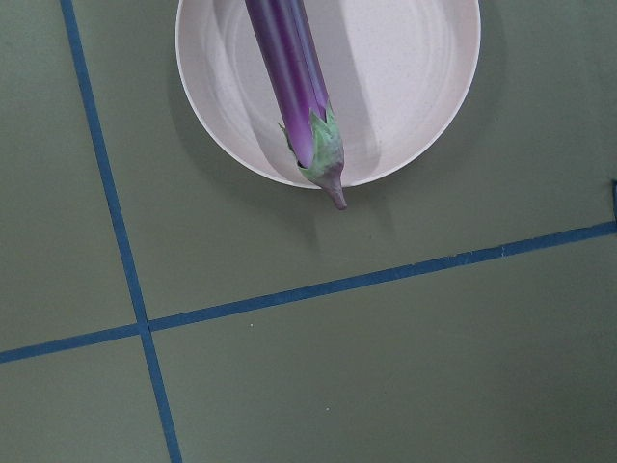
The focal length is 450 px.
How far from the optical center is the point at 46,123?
0.39 meters

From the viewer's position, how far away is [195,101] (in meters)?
0.34

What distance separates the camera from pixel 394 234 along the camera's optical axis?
0.37 meters

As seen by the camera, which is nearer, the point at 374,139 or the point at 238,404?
the point at 374,139

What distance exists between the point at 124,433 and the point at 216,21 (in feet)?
1.19

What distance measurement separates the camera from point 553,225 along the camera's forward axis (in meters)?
0.36

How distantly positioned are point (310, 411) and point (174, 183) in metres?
0.23

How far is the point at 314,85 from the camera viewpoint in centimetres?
32.0

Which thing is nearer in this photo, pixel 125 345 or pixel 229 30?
pixel 229 30

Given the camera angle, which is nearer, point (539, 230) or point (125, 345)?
point (539, 230)

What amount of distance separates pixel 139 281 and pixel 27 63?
21.0 centimetres

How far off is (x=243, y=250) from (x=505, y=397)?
0.25m

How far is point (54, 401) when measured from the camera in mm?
401

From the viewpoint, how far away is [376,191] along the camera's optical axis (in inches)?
14.52

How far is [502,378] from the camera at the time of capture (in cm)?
37.1

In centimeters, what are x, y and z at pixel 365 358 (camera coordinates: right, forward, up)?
(4.8, 37.9, -10.5)

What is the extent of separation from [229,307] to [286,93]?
18.3cm

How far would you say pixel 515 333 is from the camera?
0.37 metres

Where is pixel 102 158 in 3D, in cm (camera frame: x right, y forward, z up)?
(-17.6, 38.3, 6.4)

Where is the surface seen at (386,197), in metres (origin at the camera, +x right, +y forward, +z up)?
(0.063, 0.369, 0.030)

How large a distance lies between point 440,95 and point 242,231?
0.631 feet
